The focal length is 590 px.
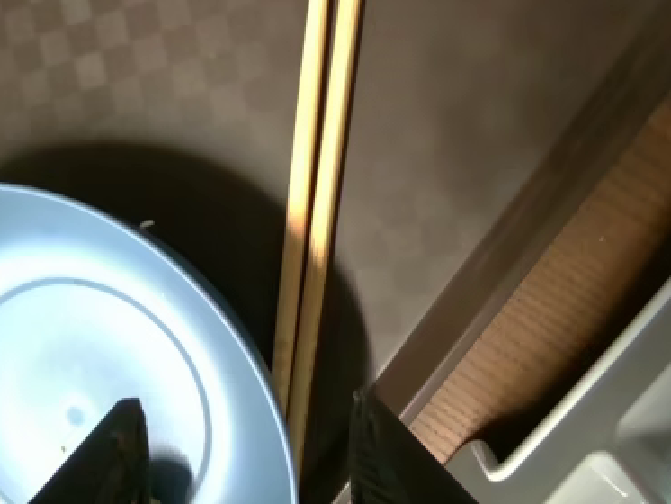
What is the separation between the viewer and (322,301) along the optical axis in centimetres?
21.6

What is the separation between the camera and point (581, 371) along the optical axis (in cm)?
21.3

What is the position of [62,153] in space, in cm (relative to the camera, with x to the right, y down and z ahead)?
(-10.8, -3.9, 21.6)

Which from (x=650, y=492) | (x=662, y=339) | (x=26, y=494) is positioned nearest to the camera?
(x=650, y=492)

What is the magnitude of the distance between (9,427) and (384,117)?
0.202 m

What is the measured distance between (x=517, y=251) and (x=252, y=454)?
0.116 metres

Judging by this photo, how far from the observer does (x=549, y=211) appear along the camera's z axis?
204 mm

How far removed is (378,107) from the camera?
0.203m

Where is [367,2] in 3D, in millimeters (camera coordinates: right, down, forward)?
(11, -84, 197)

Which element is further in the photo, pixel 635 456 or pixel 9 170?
pixel 9 170

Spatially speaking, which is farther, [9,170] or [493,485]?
[9,170]

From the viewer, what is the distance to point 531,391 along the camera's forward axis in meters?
0.216

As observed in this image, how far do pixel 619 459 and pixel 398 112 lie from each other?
119mm

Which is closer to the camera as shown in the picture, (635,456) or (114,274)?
(635,456)

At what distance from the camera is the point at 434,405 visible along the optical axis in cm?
22.1

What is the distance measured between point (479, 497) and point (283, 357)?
7.9 centimetres

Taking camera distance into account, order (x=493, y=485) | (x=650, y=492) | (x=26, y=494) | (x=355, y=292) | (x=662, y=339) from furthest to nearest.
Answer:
(x=26, y=494)
(x=355, y=292)
(x=493, y=485)
(x=662, y=339)
(x=650, y=492)

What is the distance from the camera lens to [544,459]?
0.178 m

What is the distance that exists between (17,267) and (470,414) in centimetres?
18.0

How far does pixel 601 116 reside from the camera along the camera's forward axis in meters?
0.197

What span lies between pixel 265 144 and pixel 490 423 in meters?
0.128

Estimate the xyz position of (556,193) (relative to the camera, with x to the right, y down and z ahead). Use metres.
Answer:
(0.072, -0.020, 0.202)

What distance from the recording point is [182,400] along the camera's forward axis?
0.228 m
